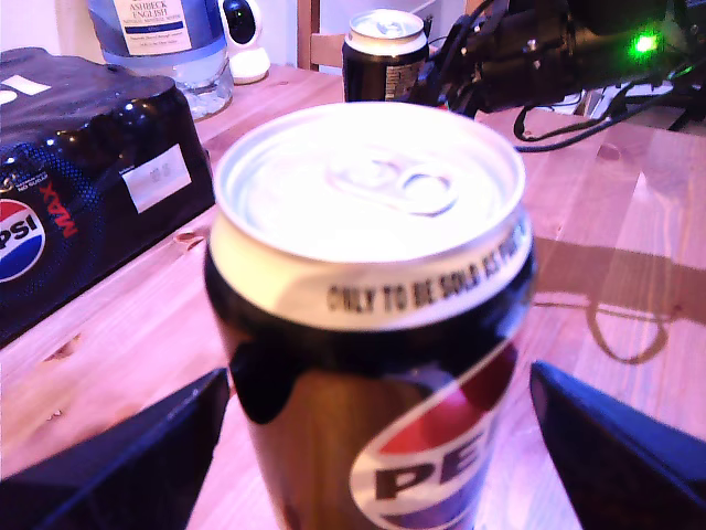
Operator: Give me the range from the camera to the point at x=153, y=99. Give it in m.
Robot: 0.413 meters
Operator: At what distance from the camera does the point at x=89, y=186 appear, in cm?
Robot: 38.5 centimeters
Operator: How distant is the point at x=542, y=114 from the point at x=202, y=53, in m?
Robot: 0.427 meters
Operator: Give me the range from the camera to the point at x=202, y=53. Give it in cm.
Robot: 60.8 centimeters
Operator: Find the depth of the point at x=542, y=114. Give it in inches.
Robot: 24.9 inches
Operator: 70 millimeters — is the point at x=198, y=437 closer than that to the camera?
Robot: No
